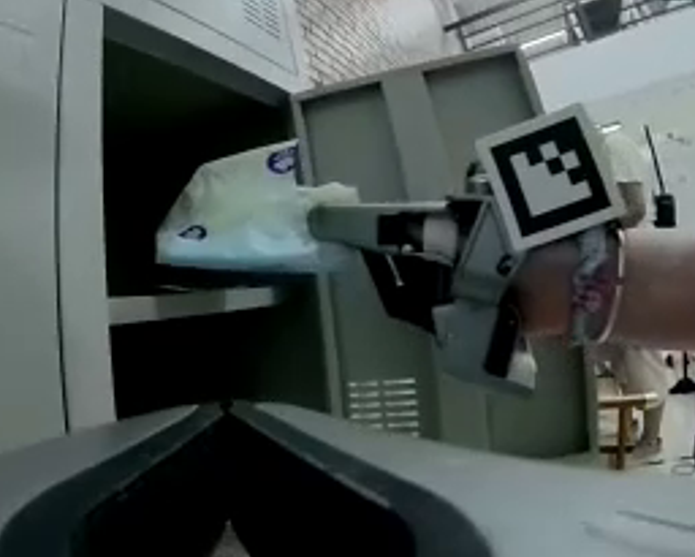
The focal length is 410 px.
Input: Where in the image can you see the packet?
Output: (229, 221)
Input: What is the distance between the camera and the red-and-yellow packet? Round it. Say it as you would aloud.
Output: not in frame
